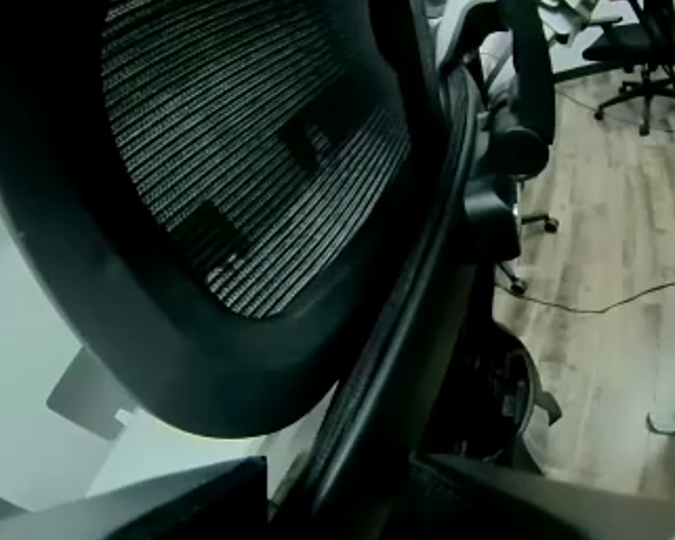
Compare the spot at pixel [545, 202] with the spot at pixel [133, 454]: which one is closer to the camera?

the spot at pixel [133, 454]

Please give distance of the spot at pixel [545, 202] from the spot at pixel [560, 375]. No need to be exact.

0.92 m

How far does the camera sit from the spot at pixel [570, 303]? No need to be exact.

1.02 m

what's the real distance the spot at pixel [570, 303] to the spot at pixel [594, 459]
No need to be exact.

0.56 m

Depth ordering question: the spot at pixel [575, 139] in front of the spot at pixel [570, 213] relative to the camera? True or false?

false

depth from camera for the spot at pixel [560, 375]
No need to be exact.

0.88 m

